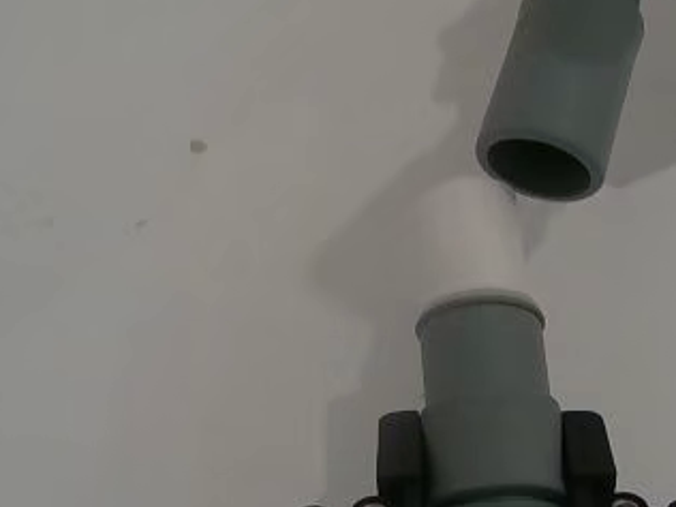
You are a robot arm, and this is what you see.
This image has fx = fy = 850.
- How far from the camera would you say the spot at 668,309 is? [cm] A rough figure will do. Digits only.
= 21
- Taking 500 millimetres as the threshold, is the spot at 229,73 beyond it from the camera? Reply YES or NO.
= NO
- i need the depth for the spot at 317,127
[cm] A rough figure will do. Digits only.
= 26
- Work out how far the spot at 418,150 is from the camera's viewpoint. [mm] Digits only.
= 255
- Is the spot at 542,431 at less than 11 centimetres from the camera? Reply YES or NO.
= NO
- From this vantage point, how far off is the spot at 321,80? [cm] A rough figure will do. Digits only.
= 27
